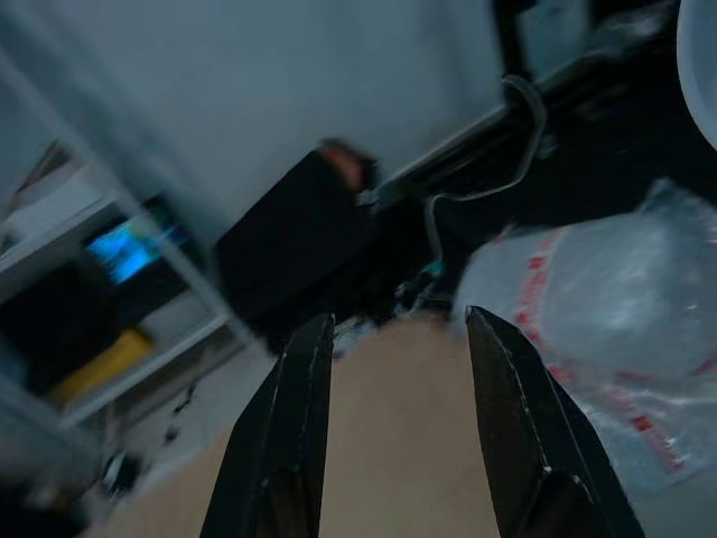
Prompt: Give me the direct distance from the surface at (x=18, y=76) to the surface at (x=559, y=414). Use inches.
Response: 46.5 inches

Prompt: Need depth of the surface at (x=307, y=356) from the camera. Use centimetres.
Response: 8.5 centimetres

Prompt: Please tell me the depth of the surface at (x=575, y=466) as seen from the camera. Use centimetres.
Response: 6.5 centimetres

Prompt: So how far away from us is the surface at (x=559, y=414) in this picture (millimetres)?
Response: 73 millimetres

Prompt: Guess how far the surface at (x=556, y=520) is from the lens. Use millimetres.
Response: 70 millimetres

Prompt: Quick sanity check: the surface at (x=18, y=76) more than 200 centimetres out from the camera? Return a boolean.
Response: False

